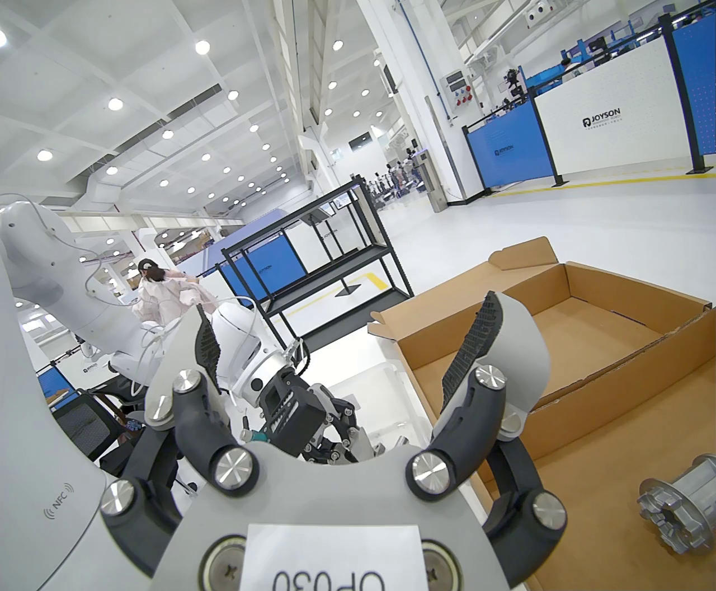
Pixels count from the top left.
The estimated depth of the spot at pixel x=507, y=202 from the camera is 12 feet.
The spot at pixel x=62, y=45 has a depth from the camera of 8 feet.
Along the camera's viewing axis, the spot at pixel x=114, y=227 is 17 feet out.
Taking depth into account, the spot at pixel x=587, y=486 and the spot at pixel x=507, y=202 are 13 feet apart.
